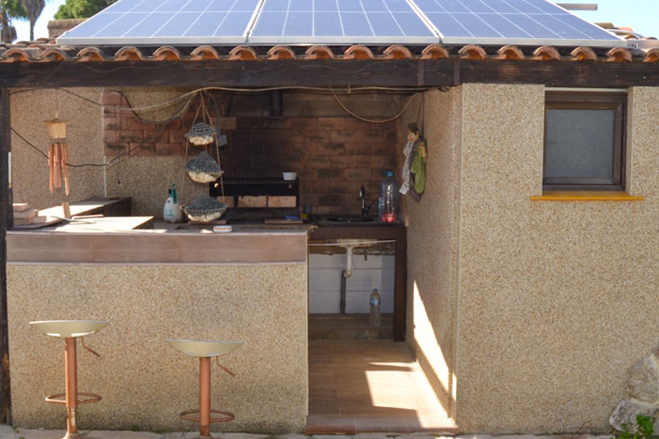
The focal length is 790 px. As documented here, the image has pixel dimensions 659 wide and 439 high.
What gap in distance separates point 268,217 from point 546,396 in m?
4.33

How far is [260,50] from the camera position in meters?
6.94

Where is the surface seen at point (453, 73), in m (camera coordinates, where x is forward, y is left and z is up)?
(6.63, -1.03, 1.22)

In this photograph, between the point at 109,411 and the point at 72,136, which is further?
the point at 72,136

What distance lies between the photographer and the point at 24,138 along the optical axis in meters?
10.0

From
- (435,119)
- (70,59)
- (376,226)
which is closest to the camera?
(70,59)

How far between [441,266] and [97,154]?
482cm

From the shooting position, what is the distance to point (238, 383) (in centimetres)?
683

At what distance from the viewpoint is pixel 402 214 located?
10297 mm

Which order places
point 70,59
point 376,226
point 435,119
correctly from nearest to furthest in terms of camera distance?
point 70,59 < point 435,119 < point 376,226

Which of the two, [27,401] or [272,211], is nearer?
[27,401]

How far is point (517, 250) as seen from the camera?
22.3 ft

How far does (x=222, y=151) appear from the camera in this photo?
10.4 metres

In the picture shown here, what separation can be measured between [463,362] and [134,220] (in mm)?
3474

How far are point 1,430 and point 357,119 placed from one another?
5881 mm

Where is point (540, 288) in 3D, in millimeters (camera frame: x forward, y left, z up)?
(6819, -1822, -591)

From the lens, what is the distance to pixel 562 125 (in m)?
6.99

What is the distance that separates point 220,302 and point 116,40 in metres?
2.38

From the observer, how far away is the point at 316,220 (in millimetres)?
10173

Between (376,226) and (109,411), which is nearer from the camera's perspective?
(109,411)

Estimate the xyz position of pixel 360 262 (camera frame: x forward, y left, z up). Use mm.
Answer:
(10611, -417, -577)

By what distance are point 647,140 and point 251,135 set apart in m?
5.37

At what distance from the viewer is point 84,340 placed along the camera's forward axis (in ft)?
22.5
